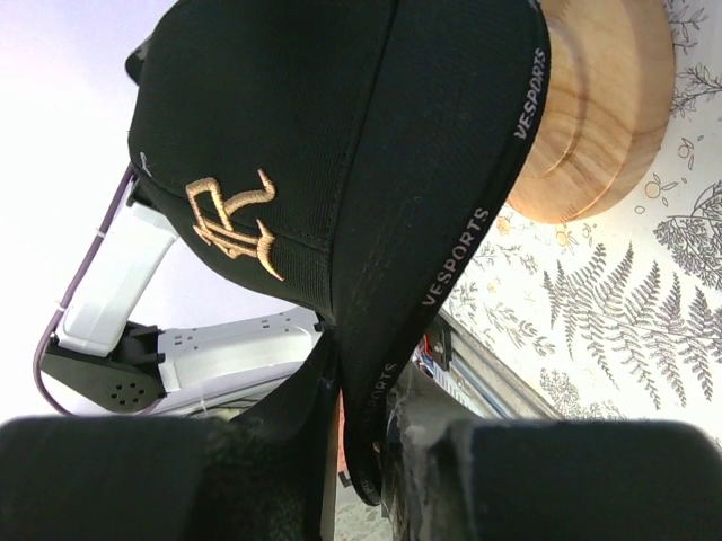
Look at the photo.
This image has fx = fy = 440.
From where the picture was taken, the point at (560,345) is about 13.6 inches away.
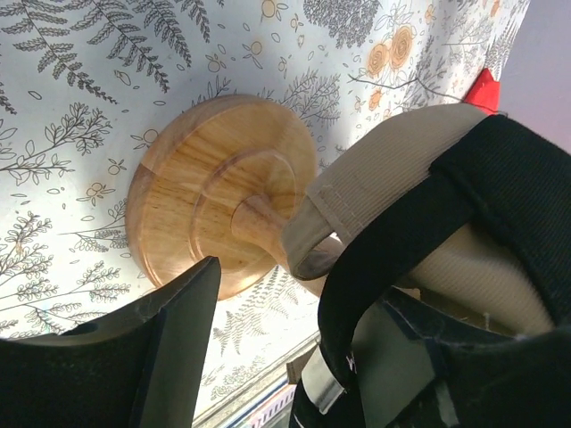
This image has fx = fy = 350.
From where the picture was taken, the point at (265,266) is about 11.3 inches away.
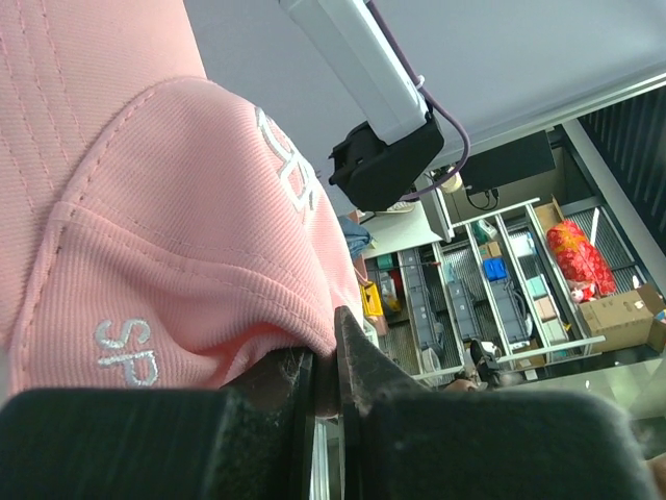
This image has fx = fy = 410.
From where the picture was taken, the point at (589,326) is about 127.4 inches away.
